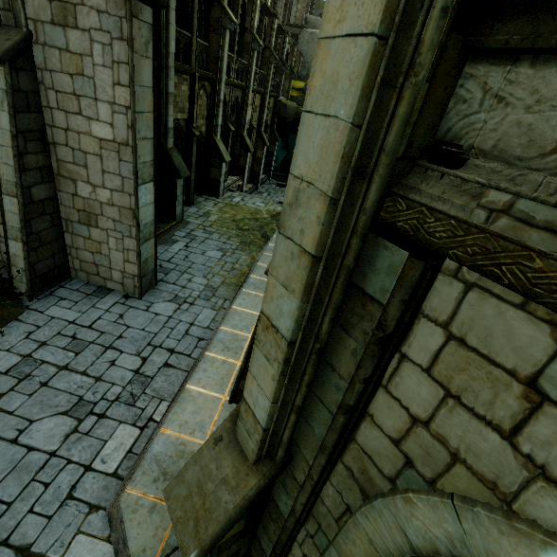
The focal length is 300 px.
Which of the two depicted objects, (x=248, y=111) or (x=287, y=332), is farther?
(x=248, y=111)

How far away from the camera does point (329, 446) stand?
2302 millimetres

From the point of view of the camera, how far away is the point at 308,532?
289 cm

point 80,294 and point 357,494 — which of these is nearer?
point 357,494

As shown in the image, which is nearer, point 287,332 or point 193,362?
point 287,332

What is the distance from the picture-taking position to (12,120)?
6.82 metres

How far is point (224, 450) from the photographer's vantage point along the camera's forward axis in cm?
309

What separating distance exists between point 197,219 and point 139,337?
31.0 ft

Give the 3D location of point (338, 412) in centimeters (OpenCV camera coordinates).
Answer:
(42, 95, 214)

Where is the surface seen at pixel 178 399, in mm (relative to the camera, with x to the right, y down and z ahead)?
(-2188, 2632, 6521)

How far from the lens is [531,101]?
1323 mm

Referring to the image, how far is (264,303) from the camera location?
2.26 metres

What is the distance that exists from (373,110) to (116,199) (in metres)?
8.54

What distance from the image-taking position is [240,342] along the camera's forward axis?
842cm

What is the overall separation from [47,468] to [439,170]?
23.6 feet

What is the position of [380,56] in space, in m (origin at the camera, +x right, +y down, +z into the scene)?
(0.43, -0.94, 1.31)

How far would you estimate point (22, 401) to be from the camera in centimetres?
608

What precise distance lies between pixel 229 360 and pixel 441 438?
6622mm

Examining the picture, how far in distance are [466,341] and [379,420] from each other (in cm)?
83

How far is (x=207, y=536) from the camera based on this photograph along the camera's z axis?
9.22 feet

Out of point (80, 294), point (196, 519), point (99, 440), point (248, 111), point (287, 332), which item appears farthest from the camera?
point (248, 111)

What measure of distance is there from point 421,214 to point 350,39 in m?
0.86

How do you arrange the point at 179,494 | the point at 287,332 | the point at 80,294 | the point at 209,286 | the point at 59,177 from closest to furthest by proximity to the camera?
1. the point at 287,332
2. the point at 179,494
3. the point at 59,177
4. the point at 80,294
5. the point at 209,286
